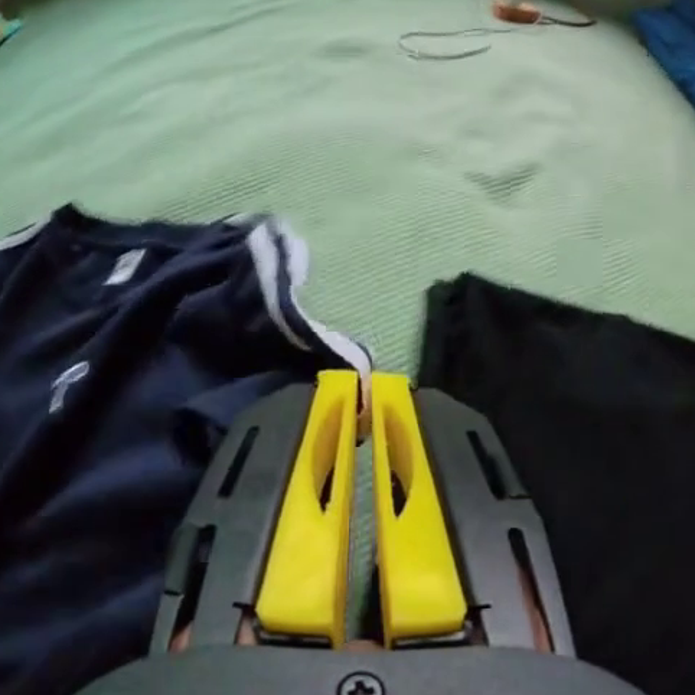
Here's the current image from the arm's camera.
<question>what is distance of point <545, 235> to the camera</question>
<answer>340 millimeters</answer>
<question>Depth reading at point <552, 287>?</question>
<answer>313 millimeters</answer>
<question>Depth reading at point <401, 364>?</question>
<answer>271 millimeters</answer>
<question>depth from camera for point <307, 140></question>
<answer>380 millimeters</answer>
<question>How much is the distance from point <580, 604> to point <688, 570>?</question>
<answer>99 millimeters</answer>
<question>depth of point <580, 604></question>
<answer>177 millimeters</answer>
<question>In three-dimensional space, how far apart are point <689, 675> and point <401, 364>?</question>
<answer>315 millimeters</answer>
<question>How far does point <689, 675> lie from the point of view of this shot?</question>
<answer>151 millimeters</answer>
